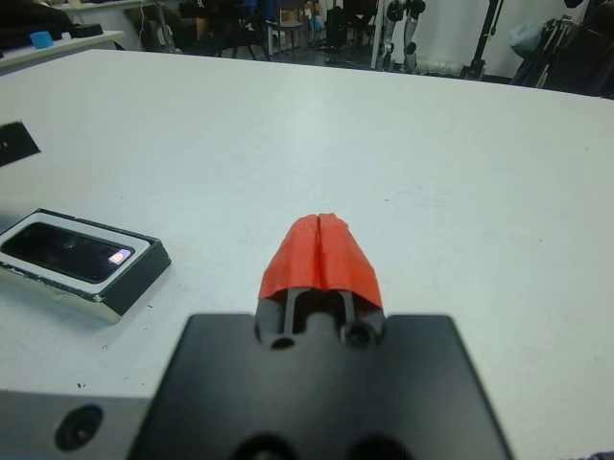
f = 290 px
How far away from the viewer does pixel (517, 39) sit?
around 249.8 cm
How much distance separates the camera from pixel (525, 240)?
around 20.8 cm
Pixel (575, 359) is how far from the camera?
around 13.9 cm
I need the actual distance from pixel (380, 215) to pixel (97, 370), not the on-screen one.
around 20.2 cm
